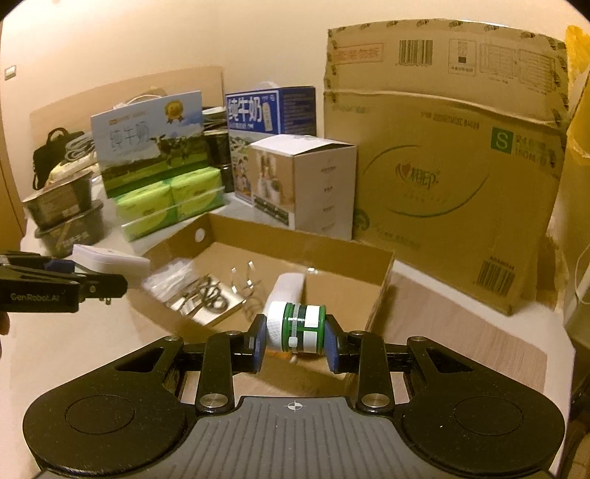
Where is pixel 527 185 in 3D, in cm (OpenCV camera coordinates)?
(28.6, -8.5, 24.0)

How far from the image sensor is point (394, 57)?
31.0 centimetres

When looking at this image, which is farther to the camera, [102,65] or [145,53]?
[145,53]

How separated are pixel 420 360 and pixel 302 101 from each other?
52.1cm

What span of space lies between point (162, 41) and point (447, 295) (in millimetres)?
2009

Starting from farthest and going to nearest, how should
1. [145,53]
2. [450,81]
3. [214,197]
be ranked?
[145,53], [214,197], [450,81]

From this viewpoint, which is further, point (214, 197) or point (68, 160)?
point (68, 160)

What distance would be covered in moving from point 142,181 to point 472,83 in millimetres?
669

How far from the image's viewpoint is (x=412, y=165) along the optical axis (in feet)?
1.197

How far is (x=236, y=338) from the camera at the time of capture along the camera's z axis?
9.8 cm

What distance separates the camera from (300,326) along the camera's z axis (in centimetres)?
12.5

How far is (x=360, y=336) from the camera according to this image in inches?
3.78

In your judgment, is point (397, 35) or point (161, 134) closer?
point (397, 35)

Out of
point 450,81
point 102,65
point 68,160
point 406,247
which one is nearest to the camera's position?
point 450,81

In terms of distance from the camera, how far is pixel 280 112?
0.464m

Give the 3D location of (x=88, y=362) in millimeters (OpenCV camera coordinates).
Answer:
(-282, 148, 278)

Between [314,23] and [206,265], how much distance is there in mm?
1243

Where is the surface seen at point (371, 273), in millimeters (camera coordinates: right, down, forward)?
(113, 27, 394)

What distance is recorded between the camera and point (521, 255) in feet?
0.913

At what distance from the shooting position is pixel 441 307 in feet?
1.166

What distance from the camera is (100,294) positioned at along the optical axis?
16.3 cm

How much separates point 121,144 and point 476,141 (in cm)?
66.7

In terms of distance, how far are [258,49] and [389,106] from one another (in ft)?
4.609
